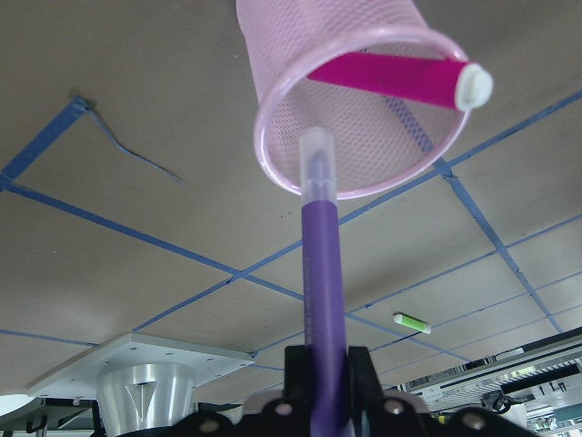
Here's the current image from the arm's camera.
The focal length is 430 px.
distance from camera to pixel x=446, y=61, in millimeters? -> Looks like 145 mm.
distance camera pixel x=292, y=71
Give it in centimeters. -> It's 14 cm away.
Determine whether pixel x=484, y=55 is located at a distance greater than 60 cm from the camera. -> nope
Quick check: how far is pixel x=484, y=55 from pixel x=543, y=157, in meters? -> My estimate is 0.17 m.
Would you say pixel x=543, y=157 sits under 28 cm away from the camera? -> nope
